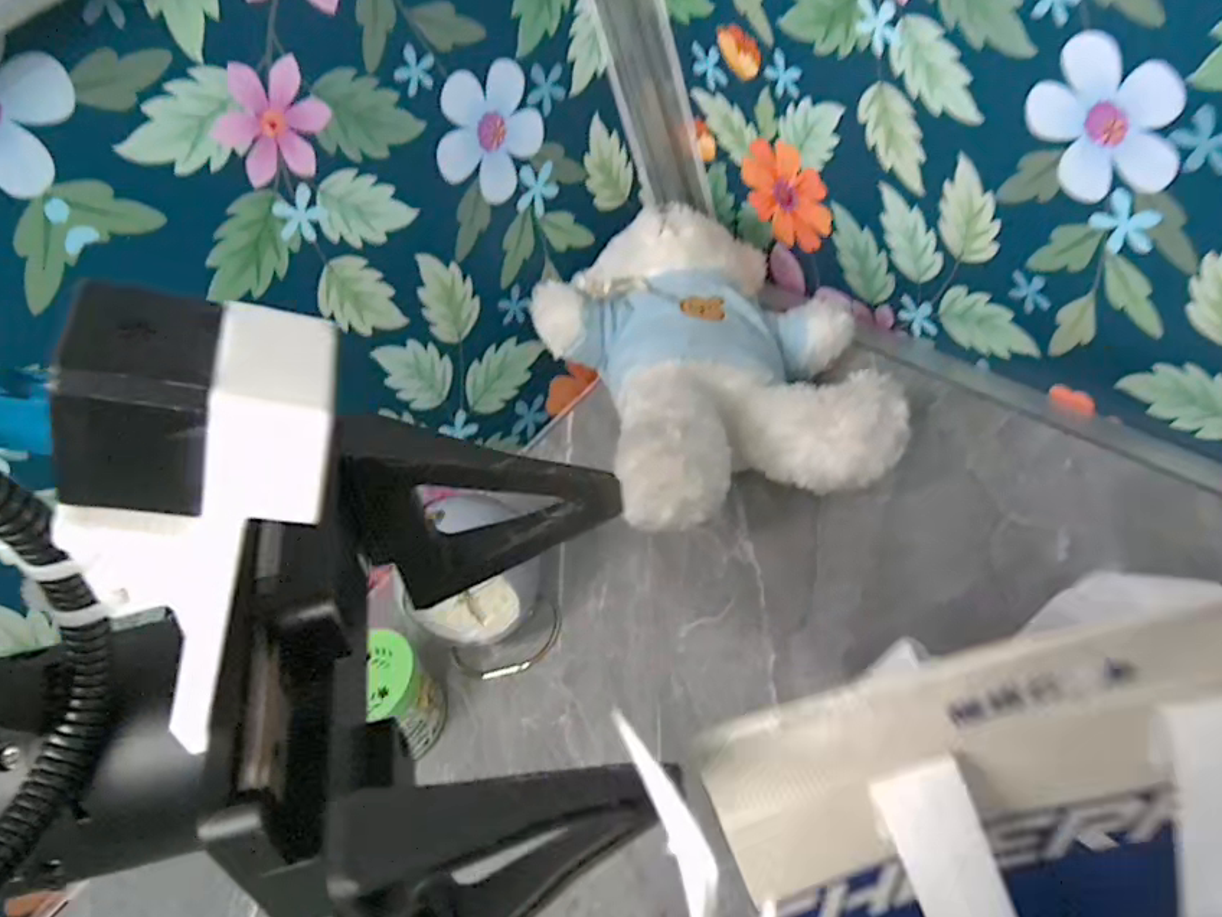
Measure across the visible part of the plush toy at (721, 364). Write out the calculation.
Physical size ≈ 20.4 cm
Endpoints: (648, 209), (776, 480)
Apparent size = sqrt((776 - 648)^2 + (480 - 209)^2) = 300 px
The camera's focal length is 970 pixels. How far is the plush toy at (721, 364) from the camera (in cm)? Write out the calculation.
Distance = focal length * physical size / apparent size = 970 * 20.4 / 300 = 66.0 cm
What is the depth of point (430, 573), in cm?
29.0
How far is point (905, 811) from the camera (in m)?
0.255
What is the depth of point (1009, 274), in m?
0.603
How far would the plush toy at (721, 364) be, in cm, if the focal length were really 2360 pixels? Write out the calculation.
Distance = focal length * physical size / apparent size = 2360 * 20.4 / 300 = 160.5 cm
